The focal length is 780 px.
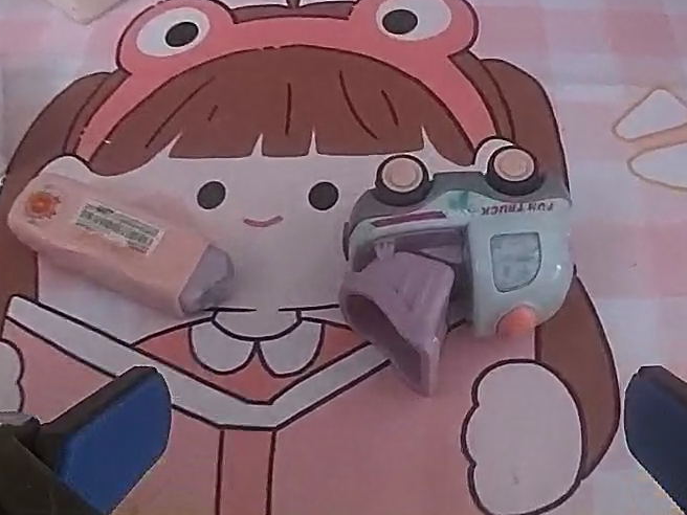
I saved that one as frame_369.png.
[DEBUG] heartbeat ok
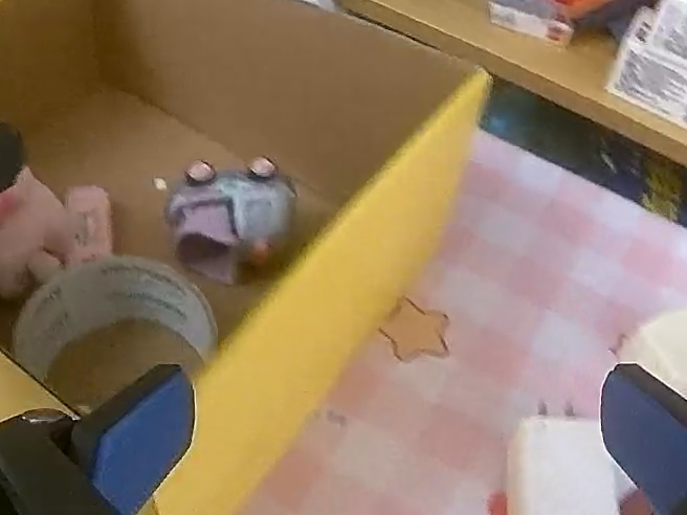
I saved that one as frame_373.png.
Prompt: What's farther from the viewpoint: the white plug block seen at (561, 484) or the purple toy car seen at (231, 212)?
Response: The purple toy car

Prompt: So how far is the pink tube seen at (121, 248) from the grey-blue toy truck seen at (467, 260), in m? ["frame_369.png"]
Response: 0.10 m

